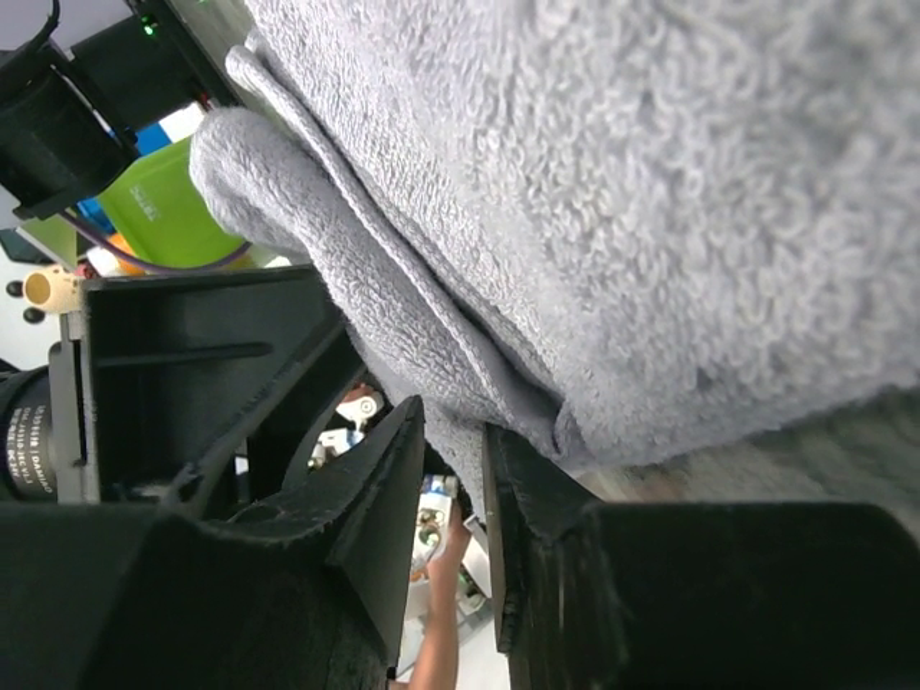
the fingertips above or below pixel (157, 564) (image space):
above
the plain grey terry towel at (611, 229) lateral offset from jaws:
right: 2 cm
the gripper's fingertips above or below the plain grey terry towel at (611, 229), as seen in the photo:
below
